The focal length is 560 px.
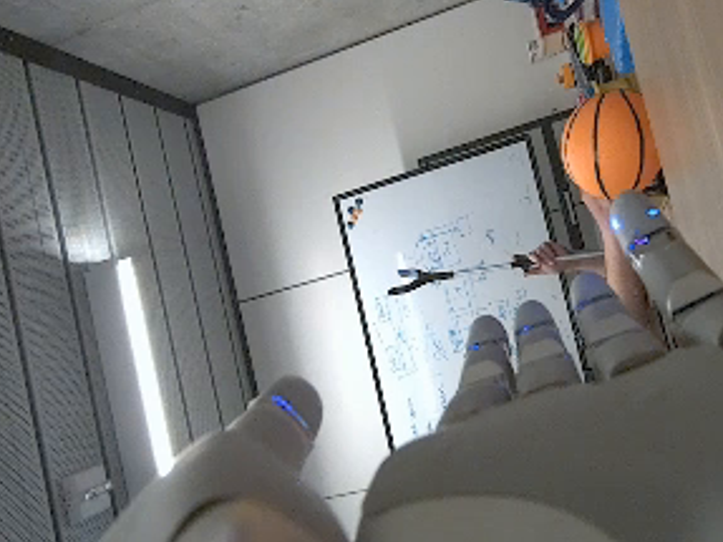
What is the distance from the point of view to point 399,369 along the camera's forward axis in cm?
203.1

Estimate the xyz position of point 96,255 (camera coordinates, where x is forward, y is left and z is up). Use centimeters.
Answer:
(187.8, 82.3, 4.8)

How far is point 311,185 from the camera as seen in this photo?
2373 millimetres

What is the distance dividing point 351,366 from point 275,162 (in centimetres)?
85.4

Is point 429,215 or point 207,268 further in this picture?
point 207,268

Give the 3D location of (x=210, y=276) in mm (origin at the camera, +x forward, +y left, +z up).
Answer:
(2366, 601, -14)

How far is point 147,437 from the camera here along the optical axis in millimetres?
1757

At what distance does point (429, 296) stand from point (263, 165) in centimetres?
94.0

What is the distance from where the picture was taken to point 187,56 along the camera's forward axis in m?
2.110

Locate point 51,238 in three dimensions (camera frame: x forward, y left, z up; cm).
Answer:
(174.5, 89.0, 9.2)

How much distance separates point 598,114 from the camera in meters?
0.569

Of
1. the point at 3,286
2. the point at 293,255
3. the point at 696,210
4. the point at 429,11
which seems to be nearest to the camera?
the point at 696,210

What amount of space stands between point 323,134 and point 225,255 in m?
0.640

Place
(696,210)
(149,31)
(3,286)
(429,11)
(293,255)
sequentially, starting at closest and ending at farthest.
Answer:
(696,210)
(3,286)
(149,31)
(429,11)
(293,255)

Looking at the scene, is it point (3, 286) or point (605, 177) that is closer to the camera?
point (605, 177)

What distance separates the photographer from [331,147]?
2.339 m

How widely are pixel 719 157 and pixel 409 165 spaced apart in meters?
1.933

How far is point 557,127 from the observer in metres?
1.885

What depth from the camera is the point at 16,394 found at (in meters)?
1.535

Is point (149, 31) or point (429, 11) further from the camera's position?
point (429, 11)

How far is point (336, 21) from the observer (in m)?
2.074

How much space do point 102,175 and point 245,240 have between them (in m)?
0.646

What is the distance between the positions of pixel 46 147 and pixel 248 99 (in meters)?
0.867
